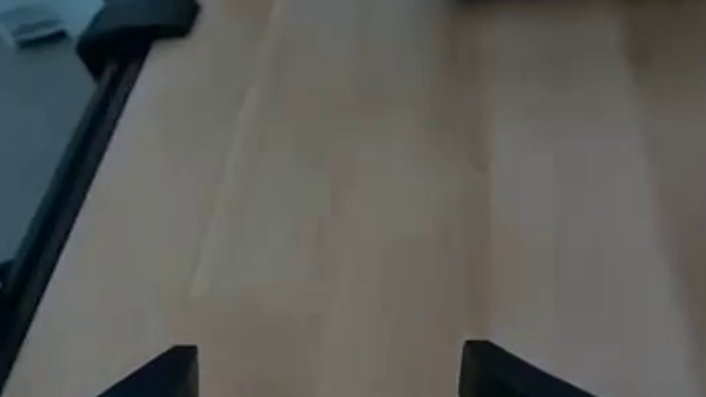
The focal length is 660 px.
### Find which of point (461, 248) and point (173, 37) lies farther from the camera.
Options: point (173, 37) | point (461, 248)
point (173, 37)

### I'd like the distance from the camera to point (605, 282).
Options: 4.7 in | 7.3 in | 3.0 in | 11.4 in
7.3 in

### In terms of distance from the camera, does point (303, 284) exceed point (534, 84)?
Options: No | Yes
No

